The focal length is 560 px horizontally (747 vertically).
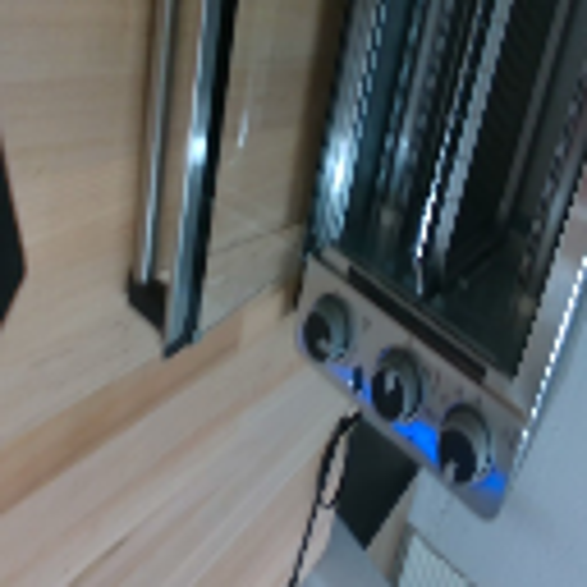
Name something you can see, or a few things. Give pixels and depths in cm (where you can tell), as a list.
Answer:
- dark barred strip (199, 167): 30.3 cm
- oven (437, 208)

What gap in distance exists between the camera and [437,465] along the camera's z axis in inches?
17.49

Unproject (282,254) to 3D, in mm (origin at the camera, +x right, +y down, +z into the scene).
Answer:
(-10, -23, 470)

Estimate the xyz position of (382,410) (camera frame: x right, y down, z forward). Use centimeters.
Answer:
(7.0, 7.0, 44.7)

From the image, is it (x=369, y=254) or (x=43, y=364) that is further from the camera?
(x=369, y=254)

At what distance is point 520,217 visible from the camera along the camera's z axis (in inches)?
25.13

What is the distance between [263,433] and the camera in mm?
569

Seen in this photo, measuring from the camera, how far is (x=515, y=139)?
1.870ft

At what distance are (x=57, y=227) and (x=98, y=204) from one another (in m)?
0.025

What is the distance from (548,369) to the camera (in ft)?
1.309

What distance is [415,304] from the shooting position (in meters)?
0.452

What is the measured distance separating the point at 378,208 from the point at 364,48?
0.144m

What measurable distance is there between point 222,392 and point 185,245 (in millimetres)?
185

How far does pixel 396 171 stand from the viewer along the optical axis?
1.778 ft

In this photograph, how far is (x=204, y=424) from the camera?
1.542 ft

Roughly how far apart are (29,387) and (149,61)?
0.149m

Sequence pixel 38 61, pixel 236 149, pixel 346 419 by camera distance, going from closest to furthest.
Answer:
pixel 38 61 → pixel 236 149 → pixel 346 419

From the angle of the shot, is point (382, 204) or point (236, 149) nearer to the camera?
point (236, 149)
